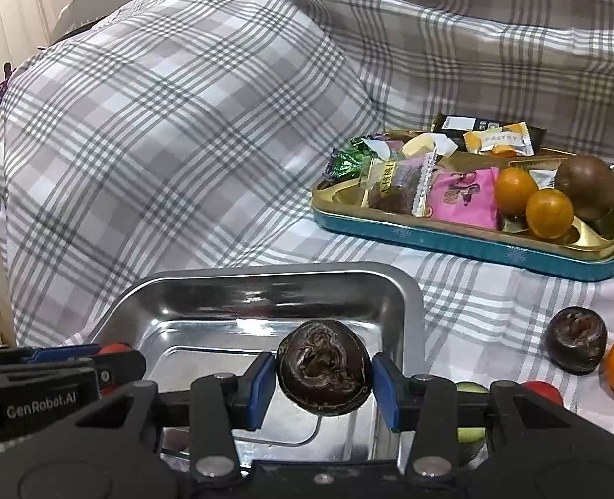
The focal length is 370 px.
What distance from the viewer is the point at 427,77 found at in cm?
43.0

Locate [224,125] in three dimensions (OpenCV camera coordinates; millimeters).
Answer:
(-91, -137, 384)

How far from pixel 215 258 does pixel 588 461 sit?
14.47 inches

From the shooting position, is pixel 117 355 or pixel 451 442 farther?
pixel 117 355

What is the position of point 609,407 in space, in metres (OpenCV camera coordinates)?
(0.175, 0.089, 0.146)

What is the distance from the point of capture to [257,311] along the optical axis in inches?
11.25

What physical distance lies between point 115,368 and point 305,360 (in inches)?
4.31

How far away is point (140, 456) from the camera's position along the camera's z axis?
0.175 ft

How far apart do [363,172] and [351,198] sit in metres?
0.03

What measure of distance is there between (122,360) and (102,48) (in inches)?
15.43

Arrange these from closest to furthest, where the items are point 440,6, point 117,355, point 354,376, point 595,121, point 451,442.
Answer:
point 451,442 < point 354,376 < point 117,355 < point 595,121 < point 440,6

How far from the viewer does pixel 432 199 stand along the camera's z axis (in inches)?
11.86

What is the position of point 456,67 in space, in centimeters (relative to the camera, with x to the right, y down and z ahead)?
(18.1, -22.9, 39.4)

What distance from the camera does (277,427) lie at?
20.3cm

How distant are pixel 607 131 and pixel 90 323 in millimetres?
624

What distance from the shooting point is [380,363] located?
11.8cm

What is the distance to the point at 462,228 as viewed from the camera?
272 mm

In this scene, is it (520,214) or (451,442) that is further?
(520,214)

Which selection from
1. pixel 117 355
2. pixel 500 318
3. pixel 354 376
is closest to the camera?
pixel 354 376

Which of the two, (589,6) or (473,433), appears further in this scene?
(589,6)

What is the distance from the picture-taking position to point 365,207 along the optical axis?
33.8 centimetres

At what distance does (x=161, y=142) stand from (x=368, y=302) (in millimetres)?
263

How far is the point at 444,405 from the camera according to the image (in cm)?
7.5
